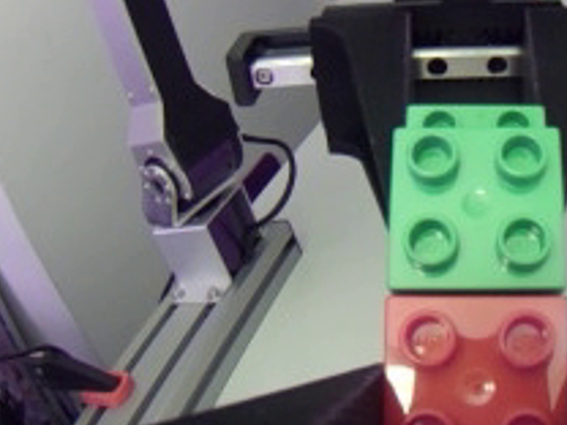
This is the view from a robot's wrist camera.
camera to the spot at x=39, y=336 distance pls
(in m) Roughly 1.570 m.
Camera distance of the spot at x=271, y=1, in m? That's 2.284 m.
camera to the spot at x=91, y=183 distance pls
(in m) Looks like 1.539 m.
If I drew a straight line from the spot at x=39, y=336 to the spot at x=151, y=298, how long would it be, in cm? I'd say 33.9 cm.
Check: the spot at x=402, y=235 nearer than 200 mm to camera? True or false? True
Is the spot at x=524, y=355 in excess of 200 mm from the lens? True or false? False
